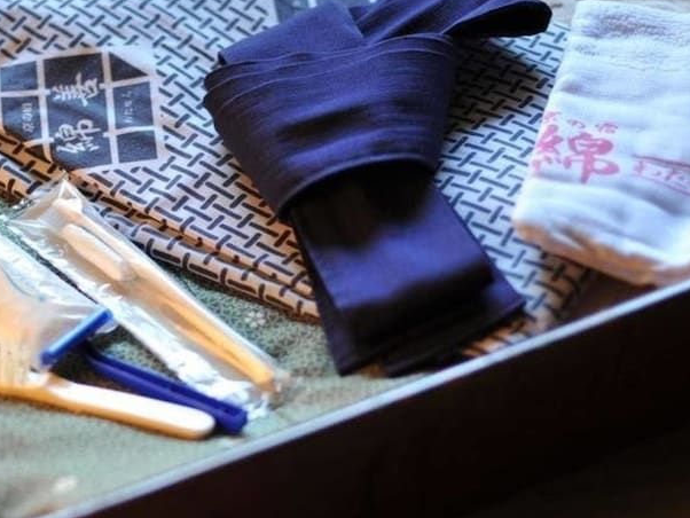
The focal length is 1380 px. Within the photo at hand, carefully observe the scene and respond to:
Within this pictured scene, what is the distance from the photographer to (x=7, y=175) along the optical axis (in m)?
1.02

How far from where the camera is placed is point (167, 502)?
0.76m

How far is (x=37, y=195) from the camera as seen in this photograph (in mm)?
1009

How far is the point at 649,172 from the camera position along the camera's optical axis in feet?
3.13

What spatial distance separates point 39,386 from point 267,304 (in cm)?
17

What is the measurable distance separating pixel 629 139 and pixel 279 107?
0.82ft

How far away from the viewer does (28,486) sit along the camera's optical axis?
0.79 m

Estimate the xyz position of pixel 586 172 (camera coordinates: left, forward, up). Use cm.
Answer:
(-16, 95, 6)

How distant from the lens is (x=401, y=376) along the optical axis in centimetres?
87

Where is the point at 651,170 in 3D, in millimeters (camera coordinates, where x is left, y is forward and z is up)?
(-210, 957, 61)

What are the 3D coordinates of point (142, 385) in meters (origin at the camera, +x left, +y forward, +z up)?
(0.13, 0.87, -0.08)

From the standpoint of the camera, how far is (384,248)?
0.91 m

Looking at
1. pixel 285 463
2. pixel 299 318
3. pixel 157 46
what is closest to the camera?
pixel 285 463

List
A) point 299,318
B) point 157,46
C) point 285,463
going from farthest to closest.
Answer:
point 157,46 → point 299,318 → point 285,463

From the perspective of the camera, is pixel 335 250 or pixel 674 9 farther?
pixel 674 9

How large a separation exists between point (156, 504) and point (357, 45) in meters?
0.44

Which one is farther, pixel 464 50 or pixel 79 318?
pixel 464 50

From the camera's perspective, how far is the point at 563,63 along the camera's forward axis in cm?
106

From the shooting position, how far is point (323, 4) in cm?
112

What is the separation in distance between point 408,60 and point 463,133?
7 cm

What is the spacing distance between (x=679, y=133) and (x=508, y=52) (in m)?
0.19

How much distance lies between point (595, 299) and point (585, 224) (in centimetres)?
5
